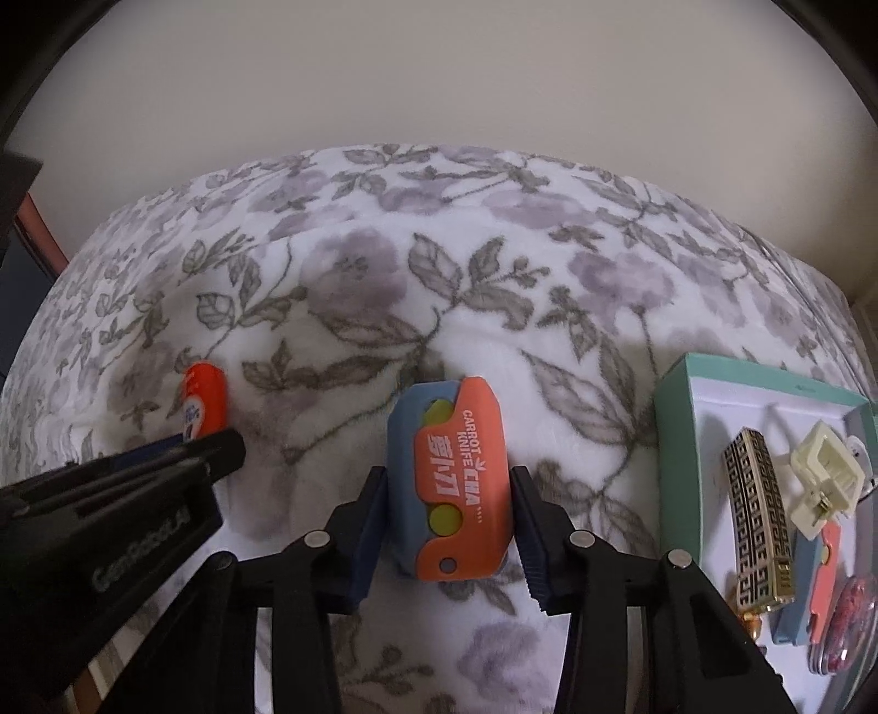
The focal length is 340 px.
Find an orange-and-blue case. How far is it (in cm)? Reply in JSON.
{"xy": [452, 467], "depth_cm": 10.4}
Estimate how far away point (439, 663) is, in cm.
9.1
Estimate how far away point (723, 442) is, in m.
0.119
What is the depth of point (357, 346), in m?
0.152
